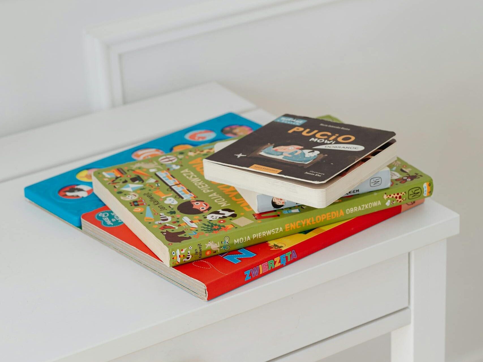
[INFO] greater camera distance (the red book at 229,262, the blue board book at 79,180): The blue board book.
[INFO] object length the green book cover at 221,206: 13.1 in.
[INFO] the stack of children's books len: 16.1 in.
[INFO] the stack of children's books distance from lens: 37.1 in.
